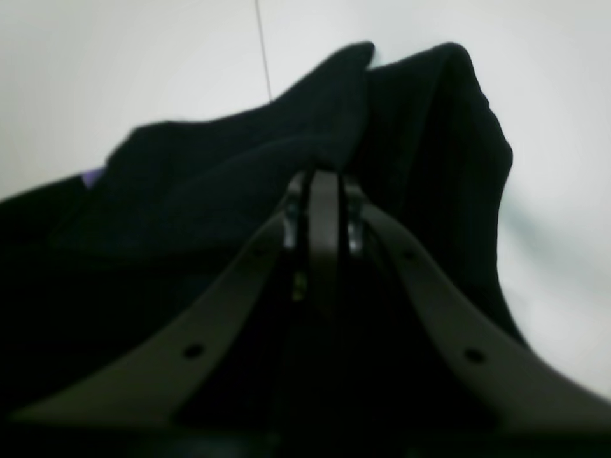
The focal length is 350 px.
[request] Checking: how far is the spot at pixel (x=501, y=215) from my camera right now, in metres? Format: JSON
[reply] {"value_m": 0.173}
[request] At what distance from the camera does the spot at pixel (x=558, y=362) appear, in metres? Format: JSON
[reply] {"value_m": 0.176}
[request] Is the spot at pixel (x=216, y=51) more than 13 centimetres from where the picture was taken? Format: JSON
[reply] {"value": true}
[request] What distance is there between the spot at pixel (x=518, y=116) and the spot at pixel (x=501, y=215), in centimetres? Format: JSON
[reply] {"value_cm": 5.2}
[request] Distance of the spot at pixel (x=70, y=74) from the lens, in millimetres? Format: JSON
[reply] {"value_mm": 272}
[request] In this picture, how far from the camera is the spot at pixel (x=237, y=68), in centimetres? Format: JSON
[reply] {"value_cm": 22.5}
